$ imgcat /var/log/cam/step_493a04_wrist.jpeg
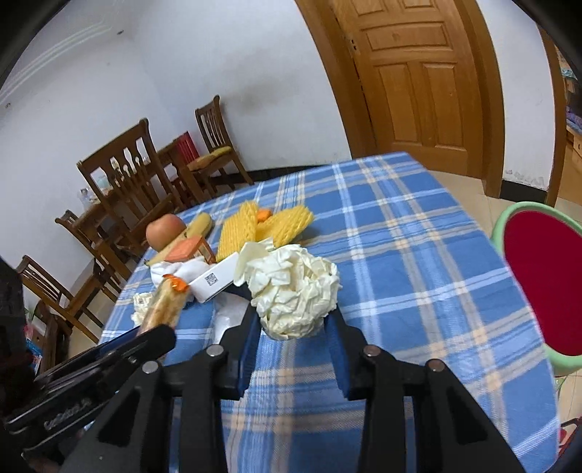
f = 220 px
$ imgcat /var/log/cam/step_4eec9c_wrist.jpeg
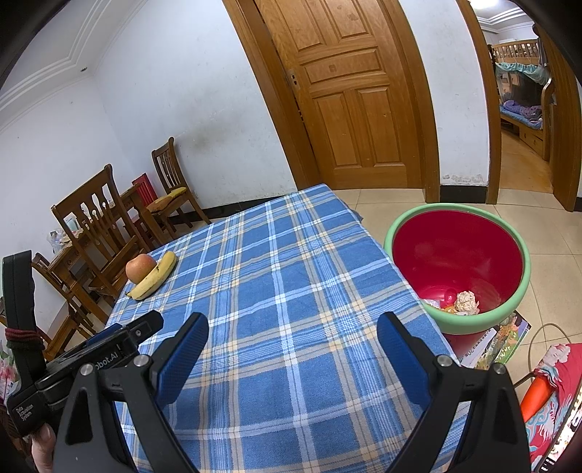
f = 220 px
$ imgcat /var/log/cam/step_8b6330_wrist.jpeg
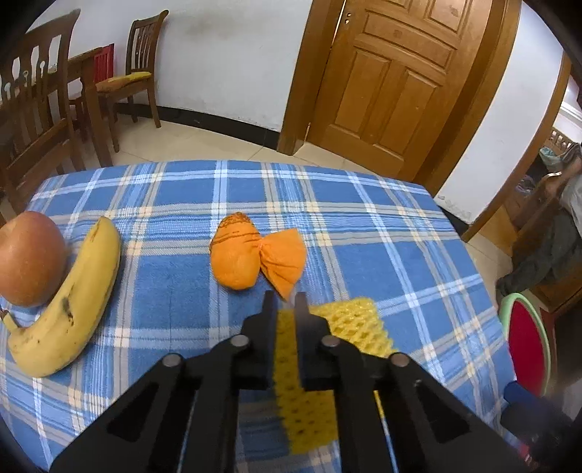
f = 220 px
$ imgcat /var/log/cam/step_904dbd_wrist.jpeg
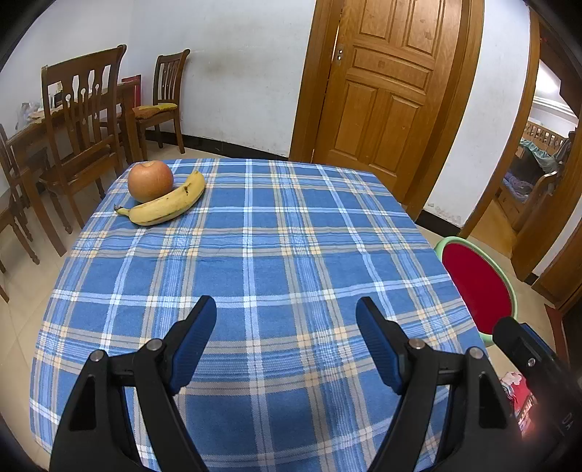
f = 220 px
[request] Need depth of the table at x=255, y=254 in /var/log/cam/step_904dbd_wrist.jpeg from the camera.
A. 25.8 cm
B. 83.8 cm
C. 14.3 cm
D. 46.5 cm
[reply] A
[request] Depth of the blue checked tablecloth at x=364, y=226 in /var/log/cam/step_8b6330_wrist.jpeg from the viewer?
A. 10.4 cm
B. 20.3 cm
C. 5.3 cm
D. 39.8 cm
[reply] B
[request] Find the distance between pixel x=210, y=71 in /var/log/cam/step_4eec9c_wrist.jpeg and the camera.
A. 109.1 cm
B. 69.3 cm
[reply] A
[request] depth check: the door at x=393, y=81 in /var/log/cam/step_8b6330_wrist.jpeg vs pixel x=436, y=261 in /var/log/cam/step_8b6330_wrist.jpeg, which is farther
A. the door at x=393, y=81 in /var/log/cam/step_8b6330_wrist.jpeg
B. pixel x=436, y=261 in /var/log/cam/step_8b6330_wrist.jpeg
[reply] A
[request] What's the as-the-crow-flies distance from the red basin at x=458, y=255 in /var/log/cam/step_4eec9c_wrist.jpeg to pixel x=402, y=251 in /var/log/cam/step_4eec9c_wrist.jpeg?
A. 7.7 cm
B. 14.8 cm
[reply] B
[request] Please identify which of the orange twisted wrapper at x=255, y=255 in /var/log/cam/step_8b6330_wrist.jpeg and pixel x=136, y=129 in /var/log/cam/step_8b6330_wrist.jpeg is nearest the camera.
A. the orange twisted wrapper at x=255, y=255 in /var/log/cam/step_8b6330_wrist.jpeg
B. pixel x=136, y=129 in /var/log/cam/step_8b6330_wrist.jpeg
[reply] A
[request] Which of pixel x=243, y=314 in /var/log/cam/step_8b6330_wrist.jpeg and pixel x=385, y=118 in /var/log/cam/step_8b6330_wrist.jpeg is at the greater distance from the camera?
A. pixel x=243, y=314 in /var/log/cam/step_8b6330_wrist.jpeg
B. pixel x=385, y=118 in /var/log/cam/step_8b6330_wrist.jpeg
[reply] B
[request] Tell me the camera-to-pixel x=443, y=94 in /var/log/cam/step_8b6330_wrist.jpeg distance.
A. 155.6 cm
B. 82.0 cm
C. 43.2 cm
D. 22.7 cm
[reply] B
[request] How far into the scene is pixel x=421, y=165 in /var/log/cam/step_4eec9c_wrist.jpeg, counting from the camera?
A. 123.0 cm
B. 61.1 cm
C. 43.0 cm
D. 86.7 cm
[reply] A
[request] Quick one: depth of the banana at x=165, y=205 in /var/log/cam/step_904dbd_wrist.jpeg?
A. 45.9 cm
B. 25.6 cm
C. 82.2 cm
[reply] B
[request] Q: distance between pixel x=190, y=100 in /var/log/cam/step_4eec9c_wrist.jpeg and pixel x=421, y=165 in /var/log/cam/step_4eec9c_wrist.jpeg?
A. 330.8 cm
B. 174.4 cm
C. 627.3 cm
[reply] B
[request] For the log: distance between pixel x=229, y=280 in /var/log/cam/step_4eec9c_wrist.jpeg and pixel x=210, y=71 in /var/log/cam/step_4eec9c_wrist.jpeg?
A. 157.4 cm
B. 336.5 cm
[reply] A
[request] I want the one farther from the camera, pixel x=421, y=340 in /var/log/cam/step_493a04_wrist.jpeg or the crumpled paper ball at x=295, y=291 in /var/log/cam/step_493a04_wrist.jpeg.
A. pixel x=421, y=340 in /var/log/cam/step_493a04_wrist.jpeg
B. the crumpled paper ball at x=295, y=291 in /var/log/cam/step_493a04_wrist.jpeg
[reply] A
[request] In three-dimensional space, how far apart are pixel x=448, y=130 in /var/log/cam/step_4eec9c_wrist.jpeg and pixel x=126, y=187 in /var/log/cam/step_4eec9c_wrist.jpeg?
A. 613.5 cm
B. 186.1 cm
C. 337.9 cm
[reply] C
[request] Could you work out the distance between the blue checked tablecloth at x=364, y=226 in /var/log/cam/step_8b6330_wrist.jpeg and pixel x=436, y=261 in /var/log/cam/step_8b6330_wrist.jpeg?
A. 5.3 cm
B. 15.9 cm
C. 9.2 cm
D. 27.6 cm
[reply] C
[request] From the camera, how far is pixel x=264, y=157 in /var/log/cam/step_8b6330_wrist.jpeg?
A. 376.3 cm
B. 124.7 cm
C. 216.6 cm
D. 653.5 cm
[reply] B
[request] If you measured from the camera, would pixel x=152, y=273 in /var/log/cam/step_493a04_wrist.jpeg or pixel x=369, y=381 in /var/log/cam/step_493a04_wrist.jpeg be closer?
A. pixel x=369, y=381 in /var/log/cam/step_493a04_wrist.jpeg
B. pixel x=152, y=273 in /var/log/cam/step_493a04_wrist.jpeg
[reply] A
